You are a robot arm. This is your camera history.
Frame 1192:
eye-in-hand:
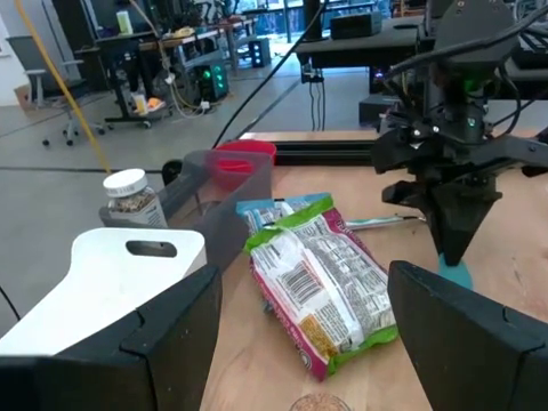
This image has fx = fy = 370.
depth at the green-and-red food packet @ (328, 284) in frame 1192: 29.6 centimeters
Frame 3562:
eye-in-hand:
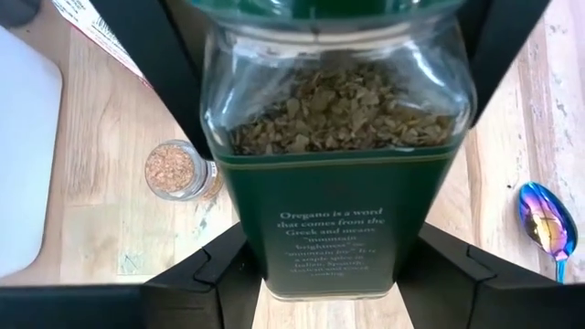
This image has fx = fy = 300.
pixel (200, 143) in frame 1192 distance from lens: 349.3 centimeters
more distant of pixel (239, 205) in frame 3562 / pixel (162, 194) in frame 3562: pixel (162, 194) in frame 3562
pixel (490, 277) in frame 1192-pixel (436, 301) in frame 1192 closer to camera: pixel (436, 301) in frame 1192
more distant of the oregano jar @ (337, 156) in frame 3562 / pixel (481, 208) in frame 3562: pixel (481, 208) in frame 3562
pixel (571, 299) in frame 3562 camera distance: 4.0 centimeters
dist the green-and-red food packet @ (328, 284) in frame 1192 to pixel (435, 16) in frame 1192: 30.7 centimeters
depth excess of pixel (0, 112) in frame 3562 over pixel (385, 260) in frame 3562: 12.0 centimeters
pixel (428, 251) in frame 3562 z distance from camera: 7.5 centimeters
